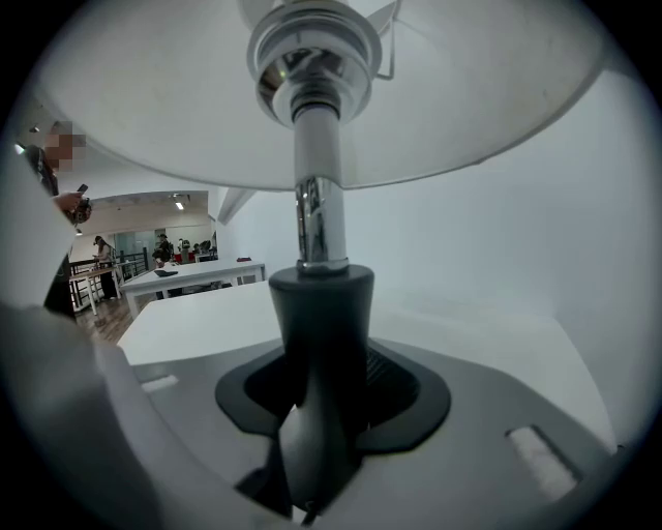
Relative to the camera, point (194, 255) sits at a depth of 316.2 cm.
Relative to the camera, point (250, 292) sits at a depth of 42.2 cm.
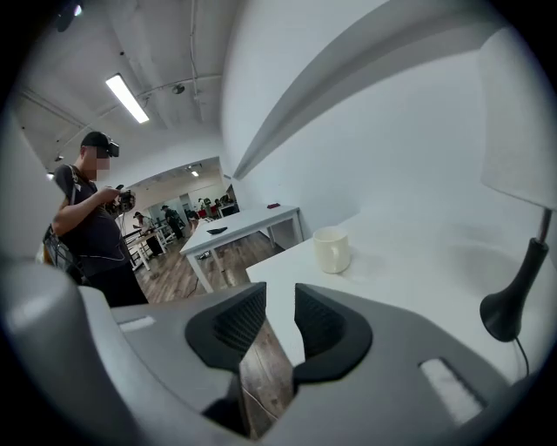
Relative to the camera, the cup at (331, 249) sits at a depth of 26.7 cm.
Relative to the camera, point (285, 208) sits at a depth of 119.0 cm.
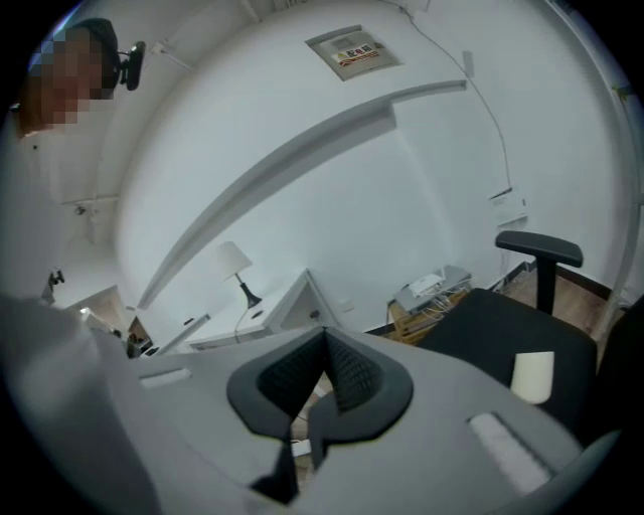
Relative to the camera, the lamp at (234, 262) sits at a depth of 69.0 cm.
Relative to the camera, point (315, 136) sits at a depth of 74.6 cm.
